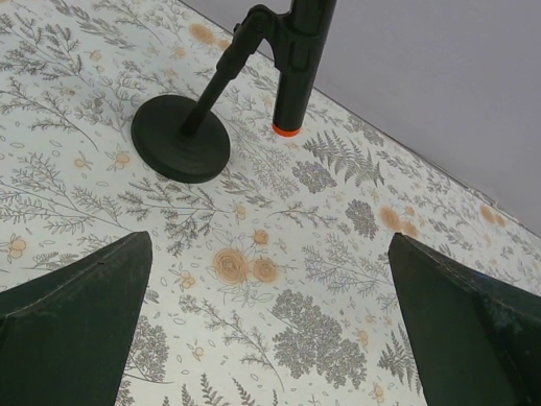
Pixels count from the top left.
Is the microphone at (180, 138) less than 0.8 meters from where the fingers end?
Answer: yes
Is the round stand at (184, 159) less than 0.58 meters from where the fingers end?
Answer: yes
